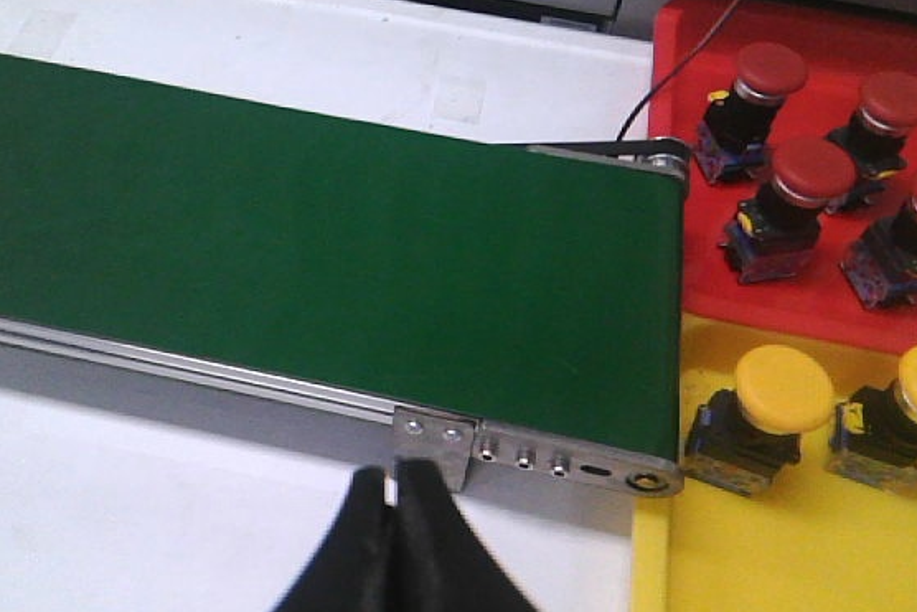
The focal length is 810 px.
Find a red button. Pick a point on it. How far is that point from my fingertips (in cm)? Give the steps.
Where the fingertips would meet: at (409, 528), depth ≈ 11.7 cm
Red button: at (774, 70), depth ≈ 42.2 cm
Forward = object depth - fingertip depth = 42.2 - 11.7 = 30.5 cm
Right of the fingertips ≈ 19.6 cm
Down from the fingertips ≈ -15.3 cm
Straight-line distance = √(forward² + right² + down²) = √(30.5² + 19.6² + (-15.3)²) = 39.4 cm
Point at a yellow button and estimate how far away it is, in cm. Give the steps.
Pixel: (784, 390)
Edge pixels: (736, 389), (832, 389)
Apparent span = 832 - 736 = 96 px
True span ≈ 3.6 cm
Depth = focal length · true span / apparent span = 810 · 3.6 / 96 = 30.4 cm
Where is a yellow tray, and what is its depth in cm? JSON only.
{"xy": [777, 601], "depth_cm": 34.7}
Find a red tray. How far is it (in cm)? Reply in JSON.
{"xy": [843, 48], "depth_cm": 52.1}
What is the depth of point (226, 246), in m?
0.36
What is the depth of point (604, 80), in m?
0.53
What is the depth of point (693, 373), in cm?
40.8
